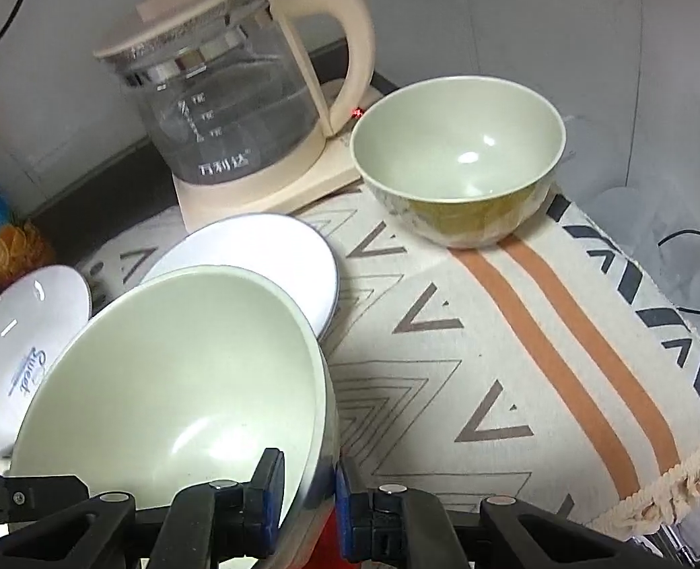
> What is the distance between the surface at (597, 557) and the large green bowl at (175, 370), measured point to point (centimeters)?
18.6 cm
> Say the depth of the surface at (533, 477). Answer in centimeters.
25.5 cm
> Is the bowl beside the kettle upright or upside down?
It is upright.
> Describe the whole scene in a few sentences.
A dark gripper is at a pale green bowl in the foreground, with white dishes behind and beside it. Another pale green bowl and a glass kettle with a cream handle and base stand farther back. Much of the surface is covered by a cream cloth with triangle patterns, orange stripes and a fringed edge.
> depth check: the surface at (386, 294) vs the surface at (149, 262), which is farther
the surface at (149, 262)
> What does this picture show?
It shows a robot gripper at a pale green bowl, with other dishes and a glass kettle around a patterned cloth.
